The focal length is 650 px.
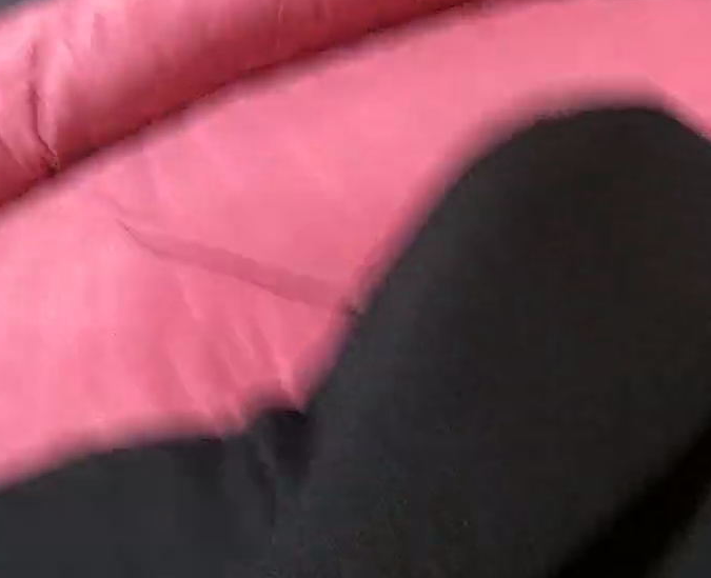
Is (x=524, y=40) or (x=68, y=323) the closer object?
(x=68, y=323)

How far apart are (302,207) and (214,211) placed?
7.4 centimetres

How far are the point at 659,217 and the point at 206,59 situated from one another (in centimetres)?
57.1

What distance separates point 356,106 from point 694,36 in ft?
1.004

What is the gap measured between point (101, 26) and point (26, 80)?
9.8 cm

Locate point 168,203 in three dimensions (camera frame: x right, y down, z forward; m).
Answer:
(-0.134, -0.067, 0.467)

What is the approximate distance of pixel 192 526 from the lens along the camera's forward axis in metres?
0.168

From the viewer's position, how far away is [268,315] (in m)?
0.302

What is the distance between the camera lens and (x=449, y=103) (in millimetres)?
457

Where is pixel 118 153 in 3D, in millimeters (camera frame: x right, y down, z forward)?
(-242, -157, 657)

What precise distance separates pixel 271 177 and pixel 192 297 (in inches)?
5.18

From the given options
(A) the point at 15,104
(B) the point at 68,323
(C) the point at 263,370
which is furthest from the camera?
(A) the point at 15,104

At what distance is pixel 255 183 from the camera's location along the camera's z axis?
43.9 cm

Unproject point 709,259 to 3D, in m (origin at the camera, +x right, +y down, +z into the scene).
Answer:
(0.084, -0.013, 0.139)

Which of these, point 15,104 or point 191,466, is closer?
point 191,466

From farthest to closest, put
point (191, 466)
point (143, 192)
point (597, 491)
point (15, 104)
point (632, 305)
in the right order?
point (15, 104)
point (143, 192)
point (191, 466)
point (632, 305)
point (597, 491)

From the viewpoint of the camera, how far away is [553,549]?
0.357ft

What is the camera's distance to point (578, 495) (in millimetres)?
113

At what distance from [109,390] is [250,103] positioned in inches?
15.79

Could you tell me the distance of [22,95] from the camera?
2.017 feet

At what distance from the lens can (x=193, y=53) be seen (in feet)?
2.049

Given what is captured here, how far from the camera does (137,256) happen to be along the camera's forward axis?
411 millimetres

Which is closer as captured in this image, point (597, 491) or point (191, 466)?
point (597, 491)
